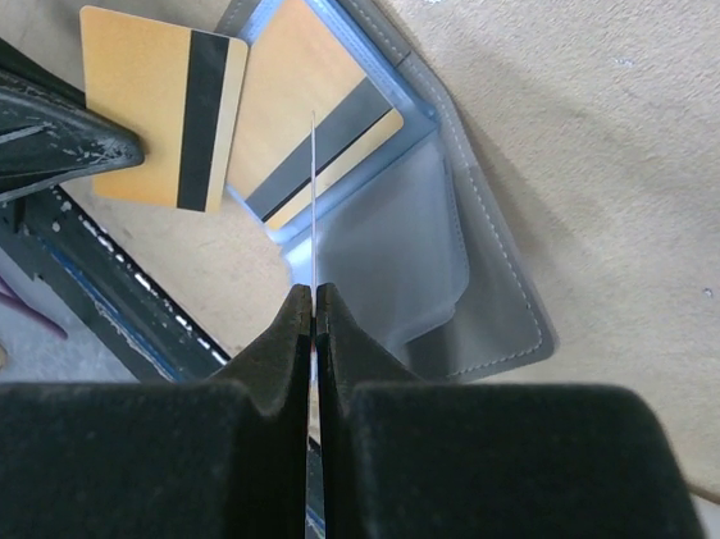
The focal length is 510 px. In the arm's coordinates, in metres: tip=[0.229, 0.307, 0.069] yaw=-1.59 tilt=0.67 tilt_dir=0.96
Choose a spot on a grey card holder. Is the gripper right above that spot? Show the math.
Grey card holder: pixel (499, 330)
Where the gripper would land: (370, 240)
Gap right in the picture ~ 0.047 m
Gap up in the picture ~ -0.029 m
Picture right, in the arm's axes = (cos(yaw), sin(yaw)) = (cos(-1.59), sin(-1.59)) = (-0.019, -1.000)
Picture up, in the arm's axes = (-sin(yaw), cos(yaw)) = (1.000, -0.019)
Move = gap right * picture right + gap up * picture up = 0.047 * (-0.019, -1.000) + (-0.029) * (1.000, -0.019) = (-0.030, -0.046) m
Goal = tip + move = (0.229, 0.307) + (-0.030, -0.046) = (0.199, 0.261) m
Distance to move = sqrt((-0.030)**2 + (-0.046)**2) = 0.055 m
Lined up (within 0.02 m)? 0.055 >= 0.02, so no
